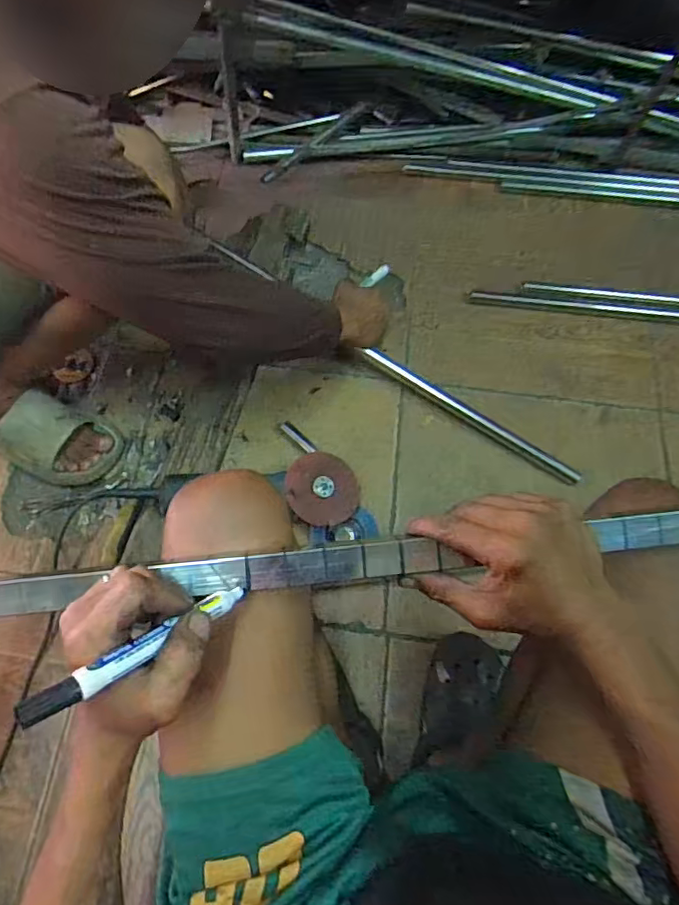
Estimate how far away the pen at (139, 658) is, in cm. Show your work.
Opposite edges: (16, 723), (245, 593)
Real size parallel to the image plane: about 15.3 cm
Size in pixels = sqrt((245 - 16)^2 + (723 - 593)^2) = 263 px
Focal length: about 570 px
Distance from the camera = focal length * real size / size in pixels = 570 * 15.3 / 263 = 33.2 cm
